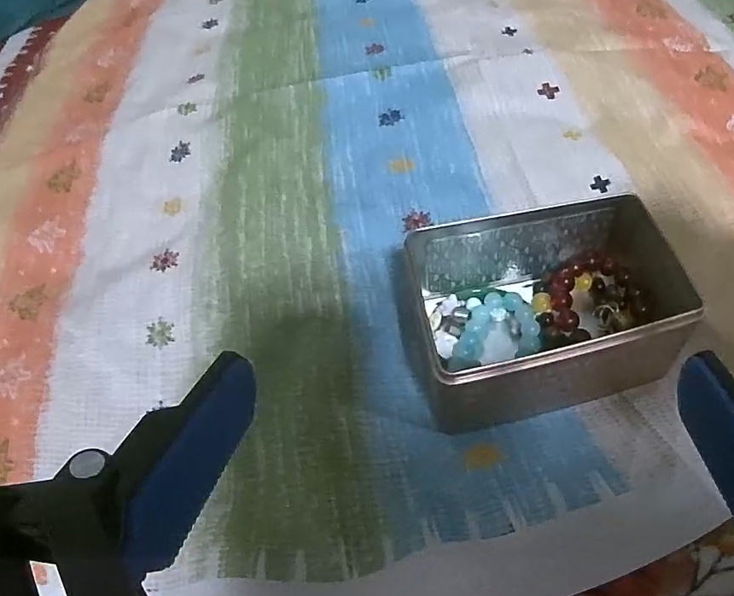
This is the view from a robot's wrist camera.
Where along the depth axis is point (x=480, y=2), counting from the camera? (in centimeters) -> It's 50.9 centimeters away.
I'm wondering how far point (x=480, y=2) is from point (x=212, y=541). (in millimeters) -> I get 563 millimeters.
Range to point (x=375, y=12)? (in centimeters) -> 51.8 centimeters, roughly.
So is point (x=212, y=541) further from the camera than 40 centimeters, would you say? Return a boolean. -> false
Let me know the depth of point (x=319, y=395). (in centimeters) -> Around 29.6 centimeters.
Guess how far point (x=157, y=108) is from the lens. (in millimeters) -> Maybe 463 millimeters.
